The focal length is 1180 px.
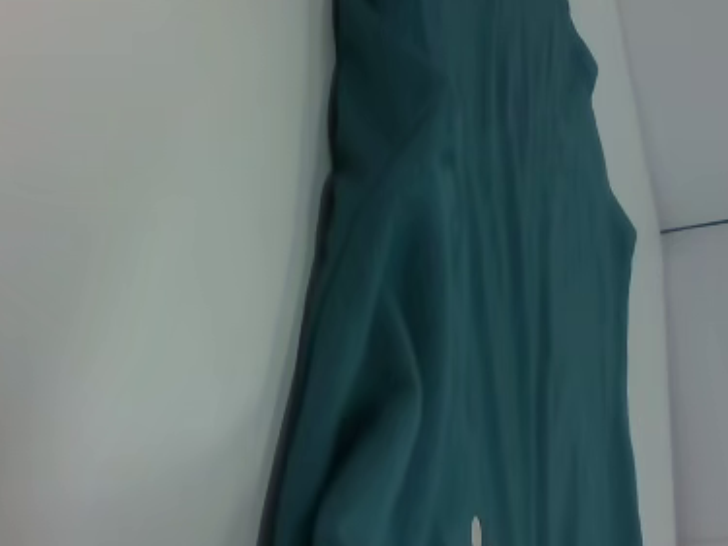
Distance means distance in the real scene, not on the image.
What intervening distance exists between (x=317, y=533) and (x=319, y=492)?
0.043ft

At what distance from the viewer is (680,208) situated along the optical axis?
1327 millimetres

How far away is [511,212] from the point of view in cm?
51.3

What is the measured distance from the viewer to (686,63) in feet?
3.881

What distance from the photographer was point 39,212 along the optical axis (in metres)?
0.173

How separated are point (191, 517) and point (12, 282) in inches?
2.39

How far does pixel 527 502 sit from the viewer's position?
18.22 inches

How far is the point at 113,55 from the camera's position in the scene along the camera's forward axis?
0.659 ft

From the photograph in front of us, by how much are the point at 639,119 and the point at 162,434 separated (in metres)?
1.100

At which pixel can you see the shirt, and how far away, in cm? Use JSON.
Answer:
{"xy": [474, 346], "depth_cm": 41.5}

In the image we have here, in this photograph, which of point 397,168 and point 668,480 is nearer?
point 397,168

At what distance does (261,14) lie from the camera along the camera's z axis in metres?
0.269

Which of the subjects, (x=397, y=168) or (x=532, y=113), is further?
(x=532, y=113)

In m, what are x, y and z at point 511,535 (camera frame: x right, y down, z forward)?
(0.054, 0.096, 0.431)

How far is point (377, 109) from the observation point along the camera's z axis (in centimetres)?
30.4

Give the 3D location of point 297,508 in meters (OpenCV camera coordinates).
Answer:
(-0.013, 0.047, 0.232)

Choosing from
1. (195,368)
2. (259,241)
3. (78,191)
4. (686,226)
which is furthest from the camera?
(686,226)

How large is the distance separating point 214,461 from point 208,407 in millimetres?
10
